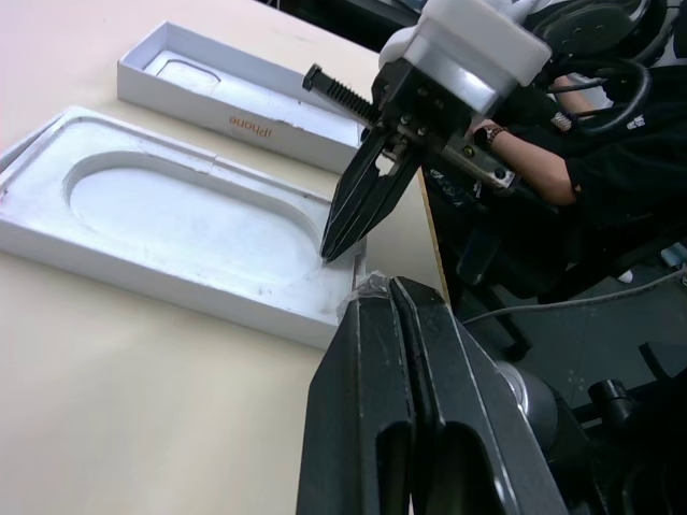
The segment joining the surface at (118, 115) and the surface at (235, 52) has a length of 5.5 inches.
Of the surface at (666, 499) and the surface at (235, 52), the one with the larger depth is the surface at (235, 52).
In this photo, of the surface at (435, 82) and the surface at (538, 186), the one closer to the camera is the surface at (435, 82).
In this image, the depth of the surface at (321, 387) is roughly 2.6 inches.
